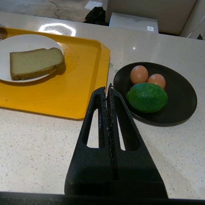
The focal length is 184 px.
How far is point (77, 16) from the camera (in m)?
2.361
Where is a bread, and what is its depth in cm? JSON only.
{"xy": [35, 62], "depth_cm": 46.5}
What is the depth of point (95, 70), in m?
0.490
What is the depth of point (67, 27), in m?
0.633
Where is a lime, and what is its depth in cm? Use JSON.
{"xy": [147, 97], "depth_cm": 37.8}
